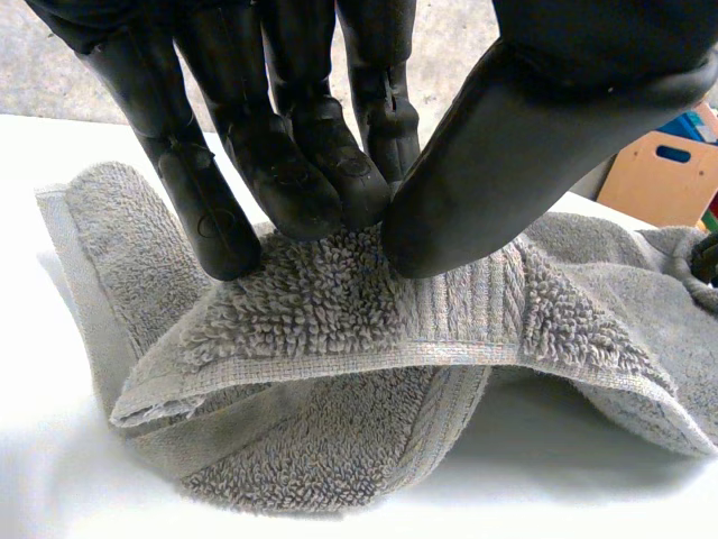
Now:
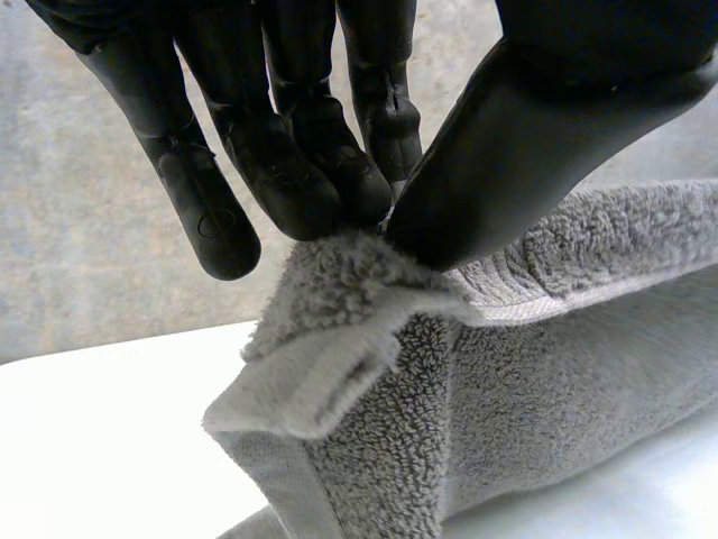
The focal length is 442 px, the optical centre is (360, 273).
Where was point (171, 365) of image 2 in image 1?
out of view
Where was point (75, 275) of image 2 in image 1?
out of view
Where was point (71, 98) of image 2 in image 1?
out of view
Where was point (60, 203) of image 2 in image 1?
out of view
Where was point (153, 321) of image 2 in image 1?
out of view
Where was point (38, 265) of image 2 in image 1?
out of view
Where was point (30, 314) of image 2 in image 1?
out of view
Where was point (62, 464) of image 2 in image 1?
out of view
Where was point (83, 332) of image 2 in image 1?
out of view
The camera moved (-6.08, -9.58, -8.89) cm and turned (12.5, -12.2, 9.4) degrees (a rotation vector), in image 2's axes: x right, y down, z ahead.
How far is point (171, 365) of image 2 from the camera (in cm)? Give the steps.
Same point in image 1: out of view, so can't triangulate
Depth ≈ 60.5 cm
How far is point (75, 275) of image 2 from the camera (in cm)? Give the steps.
Same point in image 1: out of view, so can't triangulate
Depth ≈ 64.3 cm
